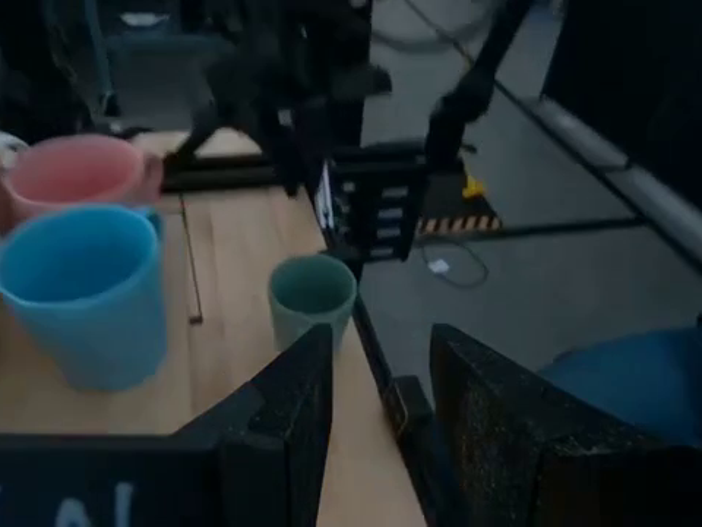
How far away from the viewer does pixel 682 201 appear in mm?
2392

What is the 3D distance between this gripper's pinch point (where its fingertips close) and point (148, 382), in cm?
26.6

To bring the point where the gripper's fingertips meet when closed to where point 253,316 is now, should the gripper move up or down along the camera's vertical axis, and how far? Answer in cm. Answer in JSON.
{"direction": "down", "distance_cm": 4.4}

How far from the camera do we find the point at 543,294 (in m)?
1.844

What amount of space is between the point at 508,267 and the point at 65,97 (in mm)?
1713

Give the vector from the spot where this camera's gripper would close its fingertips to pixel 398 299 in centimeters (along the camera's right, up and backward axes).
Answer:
(16.4, -11.2, -163.7)

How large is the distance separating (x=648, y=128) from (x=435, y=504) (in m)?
2.733

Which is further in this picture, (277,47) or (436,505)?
(436,505)

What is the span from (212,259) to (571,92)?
9.982 ft

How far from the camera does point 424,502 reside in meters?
0.431

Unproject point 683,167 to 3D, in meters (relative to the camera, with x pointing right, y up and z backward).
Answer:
(1.652, 0.476, -2.354)

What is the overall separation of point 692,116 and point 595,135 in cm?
59.5

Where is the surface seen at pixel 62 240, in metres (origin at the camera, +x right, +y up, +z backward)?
(-0.183, 0.014, -0.295)

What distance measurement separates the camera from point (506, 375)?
0.258ft

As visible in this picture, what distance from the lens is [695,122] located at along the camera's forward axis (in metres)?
2.278

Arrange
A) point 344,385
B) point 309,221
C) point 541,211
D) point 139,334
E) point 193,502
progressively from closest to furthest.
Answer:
point 193,502 < point 139,334 < point 344,385 < point 309,221 < point 541,211

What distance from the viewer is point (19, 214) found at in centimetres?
30.5

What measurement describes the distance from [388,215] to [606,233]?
1.737m

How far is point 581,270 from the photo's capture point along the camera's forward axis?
1974mm

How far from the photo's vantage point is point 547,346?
1651 mm

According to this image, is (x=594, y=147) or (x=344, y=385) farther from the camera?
(x=594, y=147)

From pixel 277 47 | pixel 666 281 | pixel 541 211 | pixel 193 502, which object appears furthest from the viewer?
pixel 541 211

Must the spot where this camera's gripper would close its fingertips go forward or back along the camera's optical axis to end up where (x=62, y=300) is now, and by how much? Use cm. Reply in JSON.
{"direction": "forward", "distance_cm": 19.2}

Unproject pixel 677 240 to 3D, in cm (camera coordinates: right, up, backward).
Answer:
(151.3, 10.5, -219.3)

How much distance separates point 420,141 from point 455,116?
11.2 centimetres

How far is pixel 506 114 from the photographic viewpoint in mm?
2998

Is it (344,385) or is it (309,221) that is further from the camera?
(309,221)
